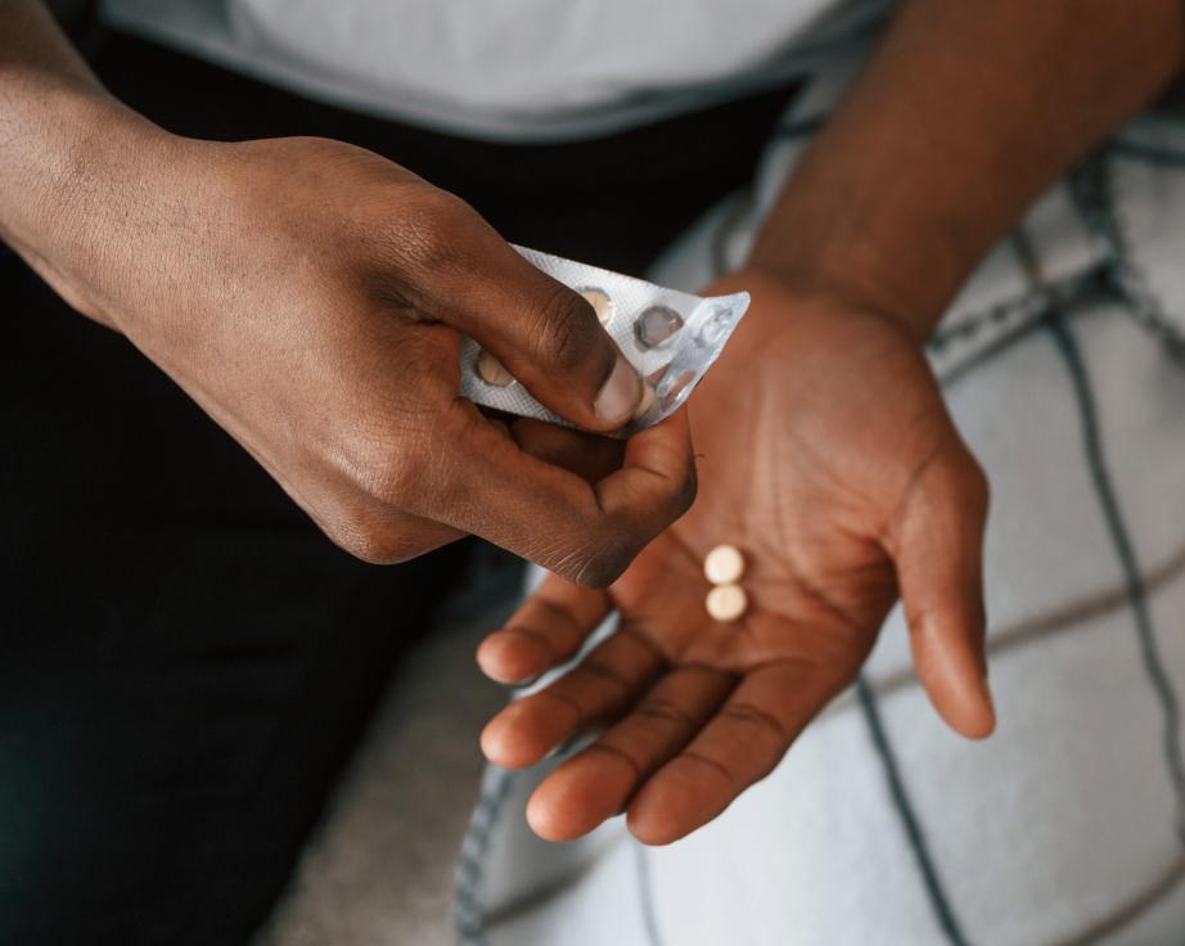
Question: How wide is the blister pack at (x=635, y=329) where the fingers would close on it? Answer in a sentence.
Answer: In reality, the blister pack at (x=635, y=329) is 4.1 cm wide.

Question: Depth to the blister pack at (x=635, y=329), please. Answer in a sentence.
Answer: Along the camera's viewing axis, the blister pack at (x=635, y=329) is 42.6 cm out.

